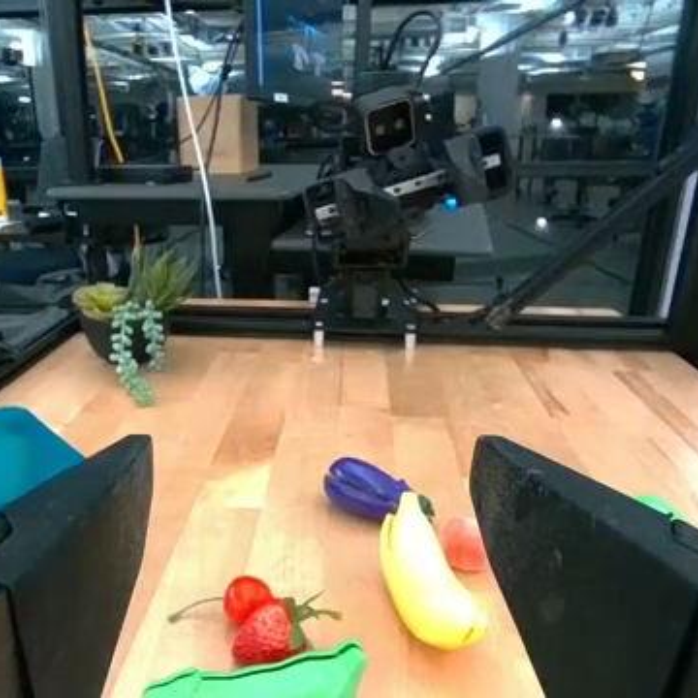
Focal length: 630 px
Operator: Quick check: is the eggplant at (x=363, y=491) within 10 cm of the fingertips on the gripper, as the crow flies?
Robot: No.
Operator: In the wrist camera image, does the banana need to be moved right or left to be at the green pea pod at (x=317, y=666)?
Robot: left
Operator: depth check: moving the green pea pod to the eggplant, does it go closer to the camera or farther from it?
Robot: farther
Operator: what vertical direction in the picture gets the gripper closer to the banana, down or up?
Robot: down
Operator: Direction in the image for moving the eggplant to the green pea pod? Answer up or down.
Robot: down
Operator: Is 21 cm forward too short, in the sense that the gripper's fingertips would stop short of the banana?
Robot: No.
